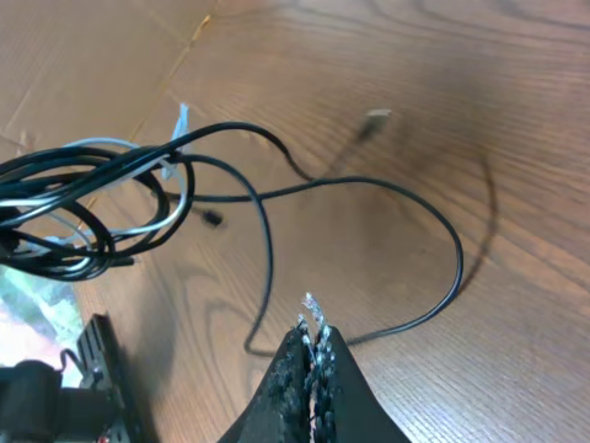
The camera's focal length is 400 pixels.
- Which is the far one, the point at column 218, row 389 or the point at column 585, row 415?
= point at column 218, row 389
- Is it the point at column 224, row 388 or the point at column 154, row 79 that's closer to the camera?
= point at column 224, row 388
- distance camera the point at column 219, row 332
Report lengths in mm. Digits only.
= 485
